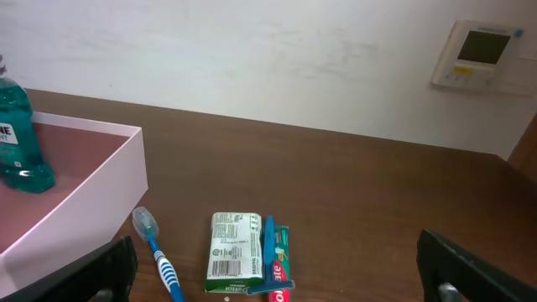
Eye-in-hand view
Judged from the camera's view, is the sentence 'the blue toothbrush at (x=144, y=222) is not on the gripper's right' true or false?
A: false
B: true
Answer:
B: true
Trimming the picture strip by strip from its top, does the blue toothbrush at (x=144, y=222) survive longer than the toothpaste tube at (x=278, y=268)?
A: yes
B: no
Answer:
B: no
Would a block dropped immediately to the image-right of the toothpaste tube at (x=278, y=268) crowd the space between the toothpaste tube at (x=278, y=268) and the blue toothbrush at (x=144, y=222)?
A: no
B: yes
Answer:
A: no
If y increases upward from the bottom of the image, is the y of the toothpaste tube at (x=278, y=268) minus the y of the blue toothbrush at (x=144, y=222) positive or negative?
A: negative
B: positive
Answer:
A: negative
